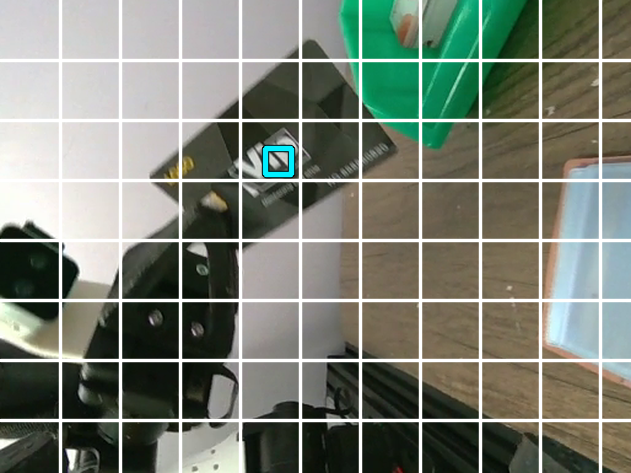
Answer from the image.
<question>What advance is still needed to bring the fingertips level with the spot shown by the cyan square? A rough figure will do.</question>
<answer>12 cm</answer>
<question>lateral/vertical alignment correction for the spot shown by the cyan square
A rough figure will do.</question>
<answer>Left by 0 cm, up by 4 cm</answer>
